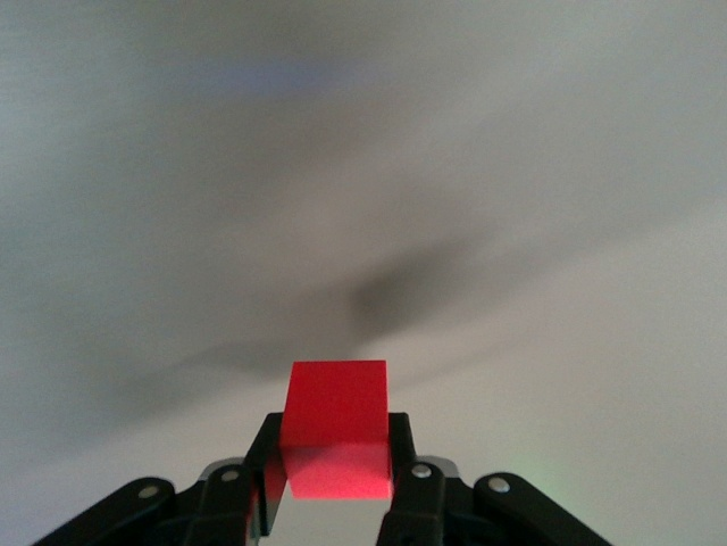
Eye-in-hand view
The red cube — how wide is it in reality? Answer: It's about 3.4 cm across.
